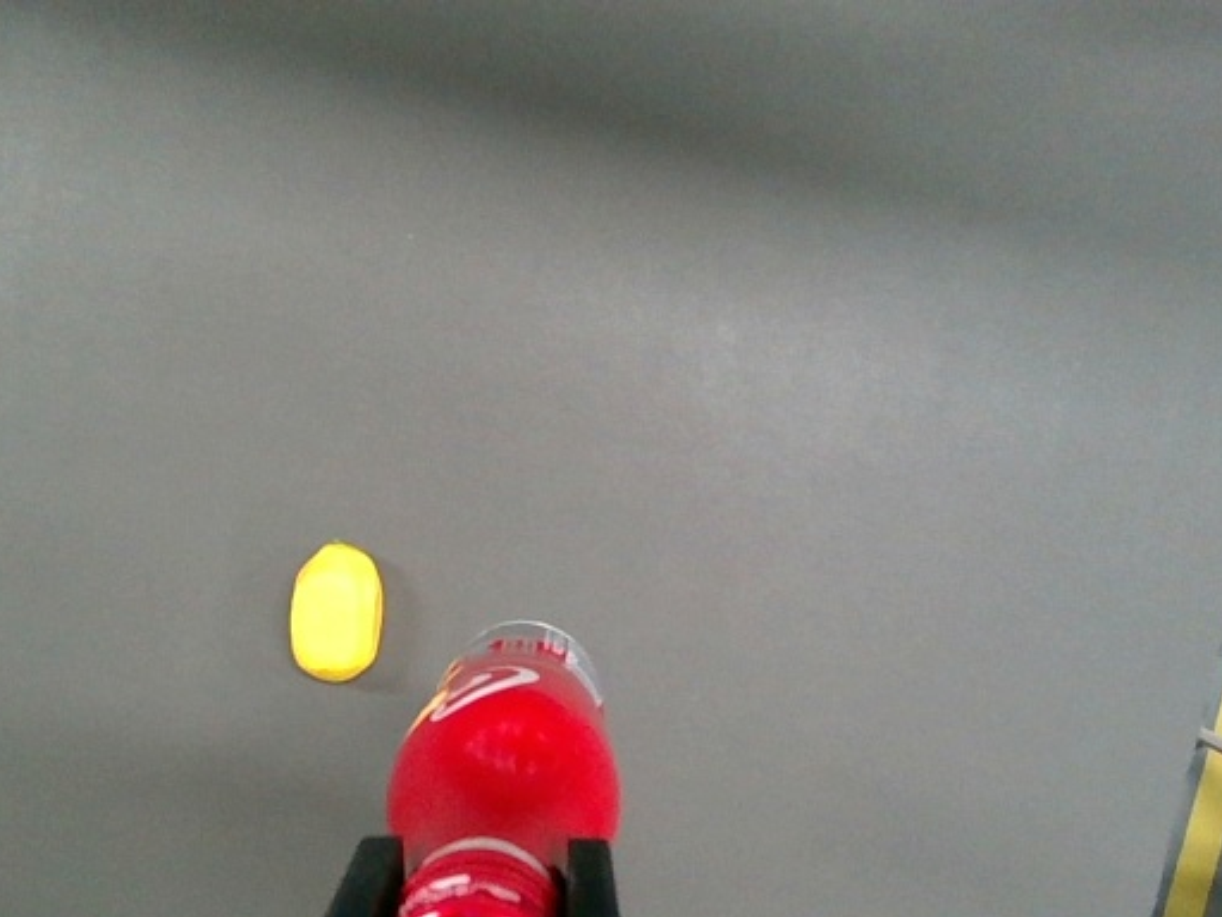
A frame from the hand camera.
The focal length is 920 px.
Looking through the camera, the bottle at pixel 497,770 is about 17 cm away.
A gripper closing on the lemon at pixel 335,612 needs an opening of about 5 cm.
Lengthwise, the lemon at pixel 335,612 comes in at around 8 cm.
